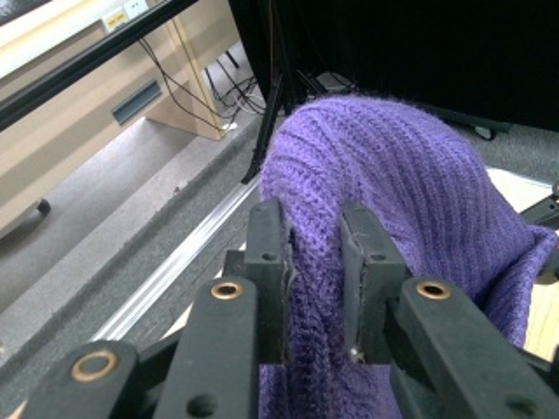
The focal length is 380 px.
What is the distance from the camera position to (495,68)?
117.4 cm

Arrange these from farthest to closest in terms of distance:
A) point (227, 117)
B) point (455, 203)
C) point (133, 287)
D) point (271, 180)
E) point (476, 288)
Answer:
1. point (227, 117)
2. point (133, 287)
3. point (476, 288)
4. point (455, 203)
5. point (271, 180)

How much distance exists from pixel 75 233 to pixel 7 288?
0.305 metres

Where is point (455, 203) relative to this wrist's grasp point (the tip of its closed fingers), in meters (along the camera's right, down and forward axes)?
(0.062, -0.009, 0.038)

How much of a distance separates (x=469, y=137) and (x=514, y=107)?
193 millimetres

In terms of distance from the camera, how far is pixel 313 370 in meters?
0.089

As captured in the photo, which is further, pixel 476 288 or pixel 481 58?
pixel 481 58

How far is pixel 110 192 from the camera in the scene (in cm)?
160.0

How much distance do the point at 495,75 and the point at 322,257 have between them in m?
1.350

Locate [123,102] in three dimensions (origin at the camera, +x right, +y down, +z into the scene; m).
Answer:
(-0.542, -0.372, 1.287)

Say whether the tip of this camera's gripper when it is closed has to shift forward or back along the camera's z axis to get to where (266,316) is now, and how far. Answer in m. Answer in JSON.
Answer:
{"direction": "back", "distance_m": 0.034}

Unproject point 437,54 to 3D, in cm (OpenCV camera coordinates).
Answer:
(51.8, -50.9, 125.3)

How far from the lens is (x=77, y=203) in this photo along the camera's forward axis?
5.277 feet

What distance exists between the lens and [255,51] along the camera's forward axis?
151.2 cm

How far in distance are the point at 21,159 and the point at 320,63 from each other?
3.852 feet

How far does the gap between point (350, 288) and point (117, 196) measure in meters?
1.651

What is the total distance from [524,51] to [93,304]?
1531 mm

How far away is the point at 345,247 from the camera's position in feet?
0.296

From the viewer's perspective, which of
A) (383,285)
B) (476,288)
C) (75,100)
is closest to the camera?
(383,285)

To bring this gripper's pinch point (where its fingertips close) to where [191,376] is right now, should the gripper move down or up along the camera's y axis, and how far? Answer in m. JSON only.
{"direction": "down", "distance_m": 0.016}

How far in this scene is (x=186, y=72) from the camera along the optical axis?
57.43 inches

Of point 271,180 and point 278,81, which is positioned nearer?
point 271,180

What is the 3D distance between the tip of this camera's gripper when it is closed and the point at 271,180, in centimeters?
2.0

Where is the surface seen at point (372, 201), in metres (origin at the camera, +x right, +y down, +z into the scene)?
(0.030, -0.003, 0.124)

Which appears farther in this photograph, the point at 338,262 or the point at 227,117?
the point at 227,117

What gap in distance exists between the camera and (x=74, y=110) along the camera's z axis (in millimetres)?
1167

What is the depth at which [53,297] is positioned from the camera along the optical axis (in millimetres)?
1290
